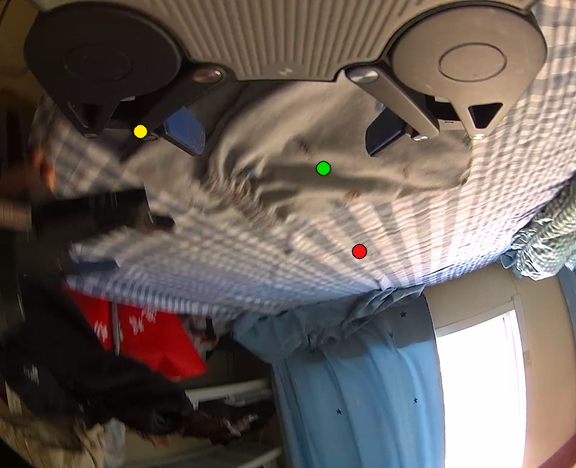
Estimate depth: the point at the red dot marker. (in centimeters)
About 55.7 centimetres
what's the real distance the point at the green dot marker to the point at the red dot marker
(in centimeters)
About 36.2 centimetres
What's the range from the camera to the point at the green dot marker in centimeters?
About 23.8 centimetres
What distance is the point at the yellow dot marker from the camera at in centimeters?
About 8.5 centimetres
